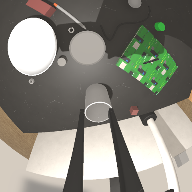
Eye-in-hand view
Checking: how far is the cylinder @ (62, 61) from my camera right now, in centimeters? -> about 26.6 centimeters
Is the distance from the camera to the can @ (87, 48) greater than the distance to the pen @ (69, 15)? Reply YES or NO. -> NO
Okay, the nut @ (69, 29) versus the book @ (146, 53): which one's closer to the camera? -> the nut
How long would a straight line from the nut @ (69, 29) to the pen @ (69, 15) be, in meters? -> about 0.042 meters
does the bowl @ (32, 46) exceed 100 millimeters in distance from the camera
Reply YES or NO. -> YES
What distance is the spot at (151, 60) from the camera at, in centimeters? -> about 28.5 centimeters
